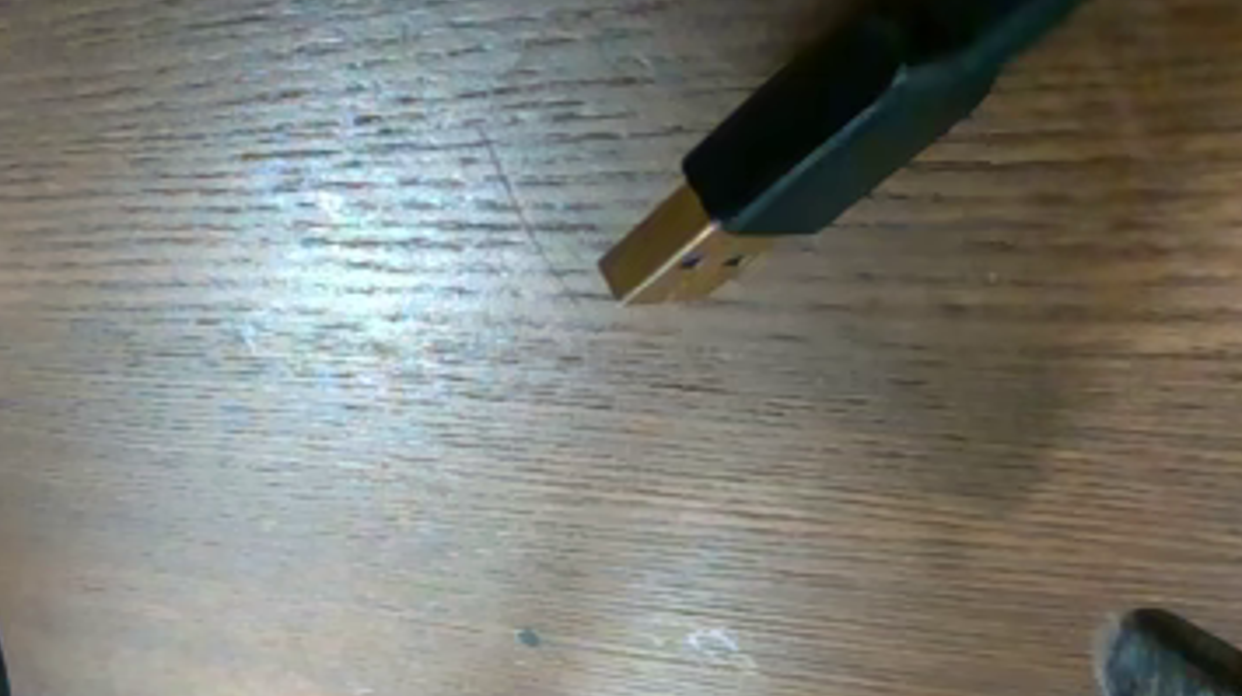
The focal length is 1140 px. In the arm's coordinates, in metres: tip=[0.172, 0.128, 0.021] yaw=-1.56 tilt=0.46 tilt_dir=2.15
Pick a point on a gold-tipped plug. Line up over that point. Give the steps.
Gold-tipped plug: at (799, 169)
Going straight down, the gripper lands at: (686, 389)
Error right in the image ~ 0.010 m
Error up in the image ~ 0.041 m
Image right, in the arm's axes = (cos(yaw), sin(yaw)) = (cos(-1.56), sin(-1.56)) = (0.011, -1.000)
Image up, in the arm's axes = (-sin(yaw), cos(yaw)) = (1.000, 0.011)
Move = error right * image right + error up * image up = 0.010 * (0.011, -1.000) + 0.041 * (1.000, 0.011) = (0.041, -0.010) m
Target = tip + move = (0.172, 0.128) + (0.041, -0.010) = (0.213, 0.118) m
Length of the move = sqrt(0.041**2 + (-0.010)**2) = 0.042 m
Lined up to begin with (within 0.02 m)? 0.042 >= 0.02, so no
